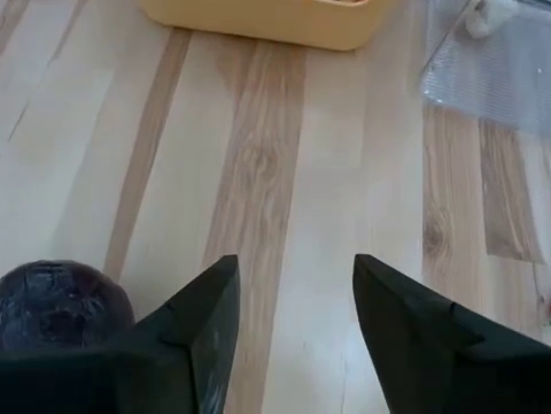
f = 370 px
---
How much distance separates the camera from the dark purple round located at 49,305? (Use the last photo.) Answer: 14.7 centimetres.
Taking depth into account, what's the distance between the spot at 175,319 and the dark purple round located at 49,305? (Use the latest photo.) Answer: 11.0 centimetres.
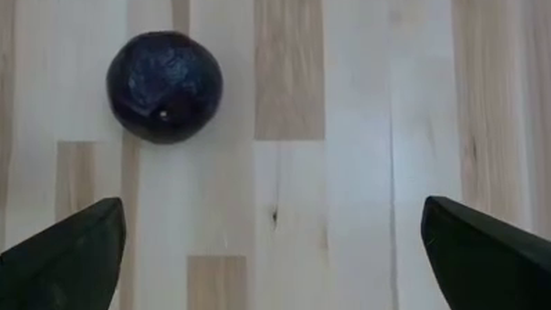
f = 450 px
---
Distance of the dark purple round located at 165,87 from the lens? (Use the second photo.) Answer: 24.0 centimetres.
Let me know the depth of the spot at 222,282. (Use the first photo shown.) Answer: 8.5 centimetres.
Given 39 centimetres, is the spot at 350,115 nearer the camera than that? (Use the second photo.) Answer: Yes.
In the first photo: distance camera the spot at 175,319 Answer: 6.7 centimetres.
